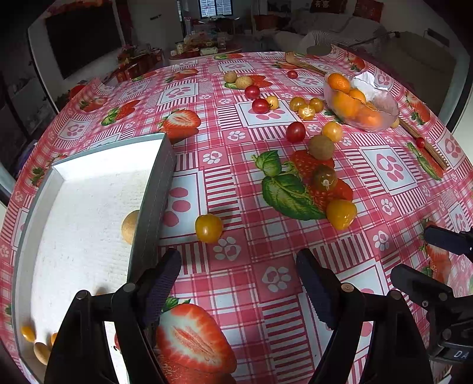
Seen from the camera, does reaching the tan round fruit at (129, 226) from its right put the hand between the small yellow tomato at (340, 212) and the tan round fruit at (129, 226)?
yes
After a horizontal flip of this frame, like a selfie preview, where would the small yellow tomato at (340, 212) appear: right or left?
left
If this photo were rotated 180 degrees, which side of the small round orange-yellow fruit at (209, 226) would the tan round fruit at (129, 226) be on: right or left?
right
